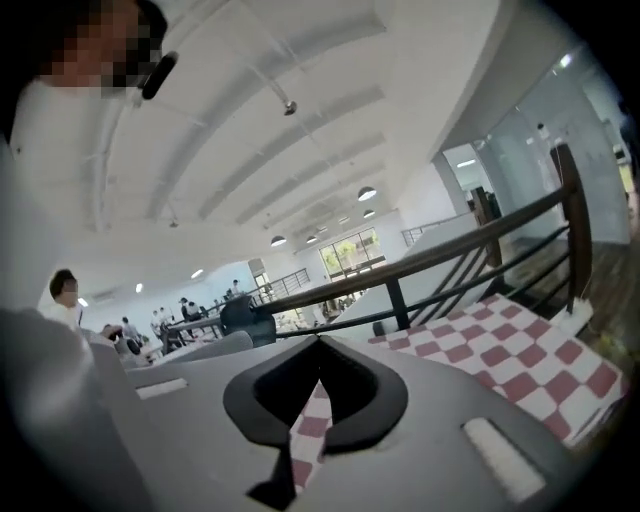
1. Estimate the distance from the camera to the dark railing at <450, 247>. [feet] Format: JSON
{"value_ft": 1.8}
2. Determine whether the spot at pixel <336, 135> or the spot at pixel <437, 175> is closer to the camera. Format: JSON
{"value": "spot at pixel <437, 175>"}
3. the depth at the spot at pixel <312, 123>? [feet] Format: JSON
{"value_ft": 7.7}
